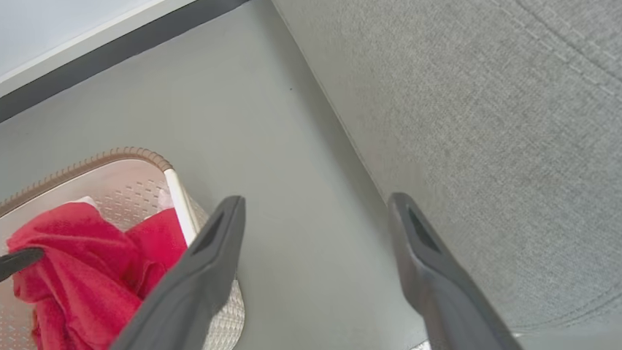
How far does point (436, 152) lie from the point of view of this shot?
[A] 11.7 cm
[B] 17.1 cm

[B] 17.1 cm

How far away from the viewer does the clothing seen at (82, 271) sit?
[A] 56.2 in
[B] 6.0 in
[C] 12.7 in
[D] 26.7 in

[C] 12.7 in

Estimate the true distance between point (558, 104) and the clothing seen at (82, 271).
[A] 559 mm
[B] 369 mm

[B] 369 mm

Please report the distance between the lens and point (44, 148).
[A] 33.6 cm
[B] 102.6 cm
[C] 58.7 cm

[C] 58.7 cm

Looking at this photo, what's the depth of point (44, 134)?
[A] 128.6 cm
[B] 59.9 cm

[B] 59.9 cm

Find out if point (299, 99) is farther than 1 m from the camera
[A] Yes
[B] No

[B] No

